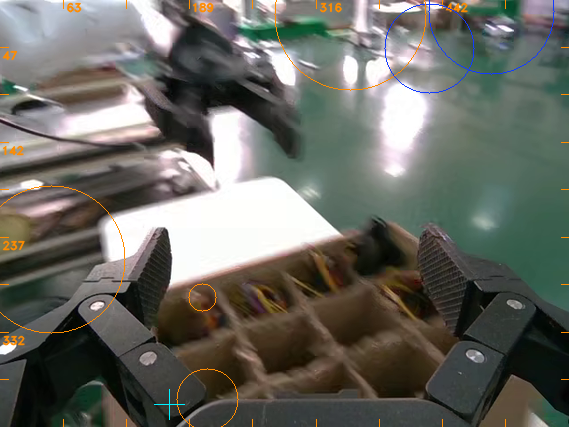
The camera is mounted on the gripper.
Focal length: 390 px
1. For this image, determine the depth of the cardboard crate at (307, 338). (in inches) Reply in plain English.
I'd say 19.3 inches.
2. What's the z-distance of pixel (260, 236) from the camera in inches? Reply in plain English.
Depth: 40.1 inches.
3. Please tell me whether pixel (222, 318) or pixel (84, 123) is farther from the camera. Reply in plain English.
Pixel (84, 123) is deeper.
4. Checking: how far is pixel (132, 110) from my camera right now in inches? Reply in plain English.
It's 62.0 inches away.
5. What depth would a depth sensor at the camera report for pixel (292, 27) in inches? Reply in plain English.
About 237.4 inches.
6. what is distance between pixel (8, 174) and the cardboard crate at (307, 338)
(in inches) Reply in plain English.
They're about 48.9 inches apart.
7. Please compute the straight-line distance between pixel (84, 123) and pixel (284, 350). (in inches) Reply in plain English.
Best guess: 53.5 inches.
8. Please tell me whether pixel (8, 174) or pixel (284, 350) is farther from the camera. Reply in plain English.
Pixel (8, 174) is the farther one.
